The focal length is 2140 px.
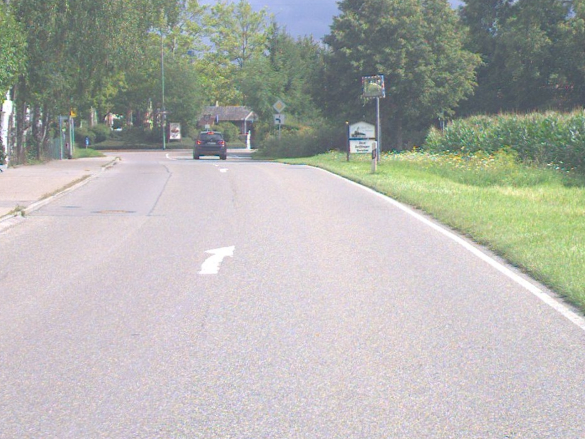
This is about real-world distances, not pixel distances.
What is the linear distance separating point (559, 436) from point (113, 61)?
6898 centimetres

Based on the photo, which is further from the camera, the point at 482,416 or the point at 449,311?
the point at 449,311

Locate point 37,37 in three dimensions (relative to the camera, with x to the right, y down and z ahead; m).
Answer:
(-6.67, -4.73, 56.24)

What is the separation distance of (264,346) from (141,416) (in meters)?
3.81

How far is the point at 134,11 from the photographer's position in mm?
67574

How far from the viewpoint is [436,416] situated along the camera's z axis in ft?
37.6

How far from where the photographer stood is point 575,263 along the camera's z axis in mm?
22629

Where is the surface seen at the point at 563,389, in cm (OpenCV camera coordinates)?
(161, 101, 1277)

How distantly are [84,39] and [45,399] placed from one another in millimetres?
57973

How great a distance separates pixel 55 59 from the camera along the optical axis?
6877 cm

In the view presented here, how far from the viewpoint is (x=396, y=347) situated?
15.1m

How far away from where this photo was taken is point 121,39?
245ft

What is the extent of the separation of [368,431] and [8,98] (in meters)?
43.6

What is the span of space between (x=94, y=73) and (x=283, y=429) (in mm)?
69845

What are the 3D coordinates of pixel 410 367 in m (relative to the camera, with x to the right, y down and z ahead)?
(0.76, 0.95, 13.92)

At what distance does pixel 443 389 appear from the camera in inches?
502

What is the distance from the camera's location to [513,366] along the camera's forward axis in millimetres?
13967

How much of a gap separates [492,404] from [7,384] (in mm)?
2950

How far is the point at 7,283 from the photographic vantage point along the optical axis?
21.3 m
